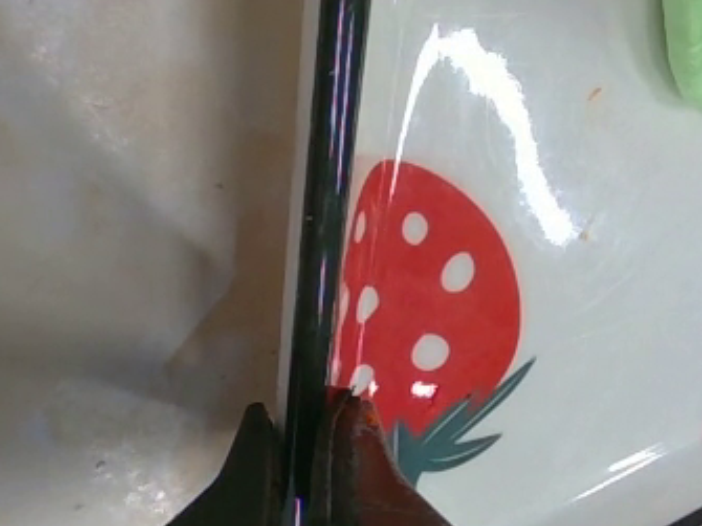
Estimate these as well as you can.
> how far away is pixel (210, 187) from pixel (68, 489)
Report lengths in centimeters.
5.3 centimetres.
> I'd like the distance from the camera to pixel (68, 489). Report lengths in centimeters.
13.8 centimetres.
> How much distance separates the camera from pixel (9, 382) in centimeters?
12.2 centimetres.
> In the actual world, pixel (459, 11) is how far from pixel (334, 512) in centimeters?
7.3 centimetres.
